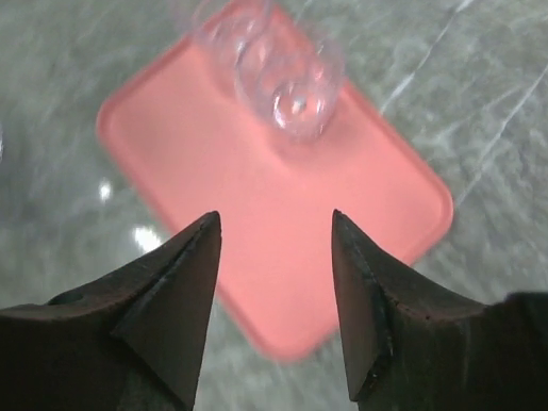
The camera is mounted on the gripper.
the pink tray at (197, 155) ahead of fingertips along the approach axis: 8 in
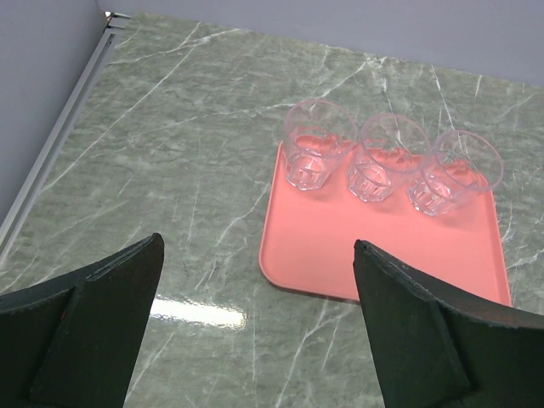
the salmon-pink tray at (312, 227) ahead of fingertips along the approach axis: 7 in
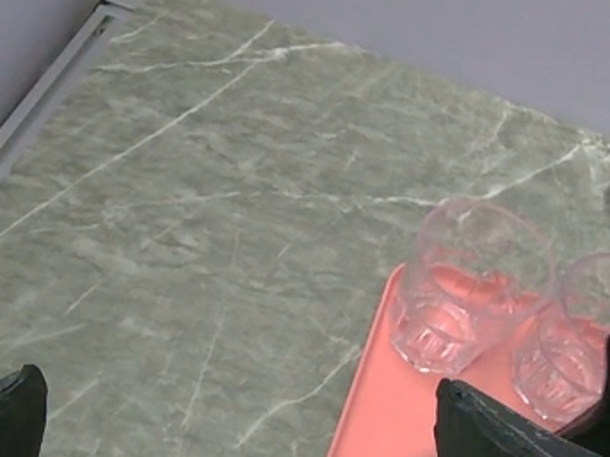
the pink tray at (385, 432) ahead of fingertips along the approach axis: 5 in
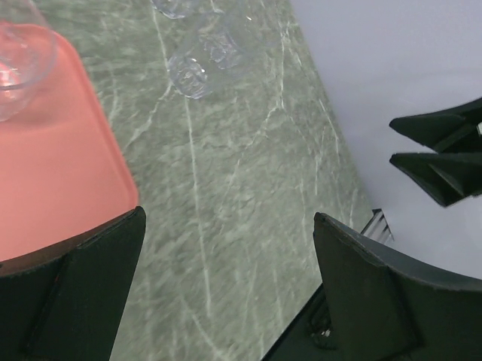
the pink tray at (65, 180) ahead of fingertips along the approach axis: 4 in
